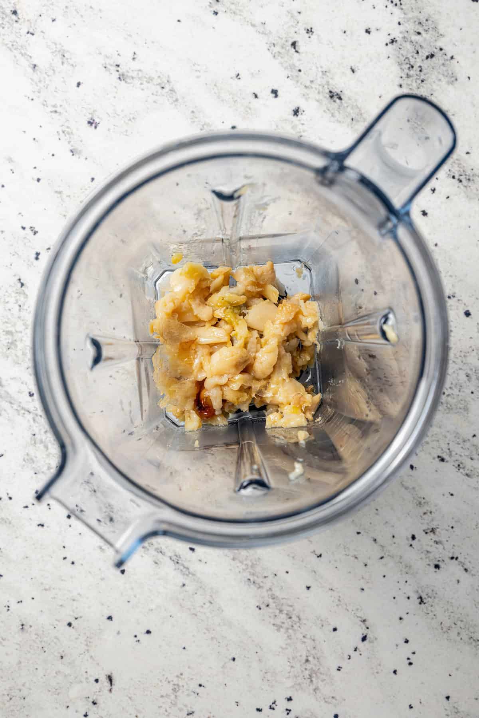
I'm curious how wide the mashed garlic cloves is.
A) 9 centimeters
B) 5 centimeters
A
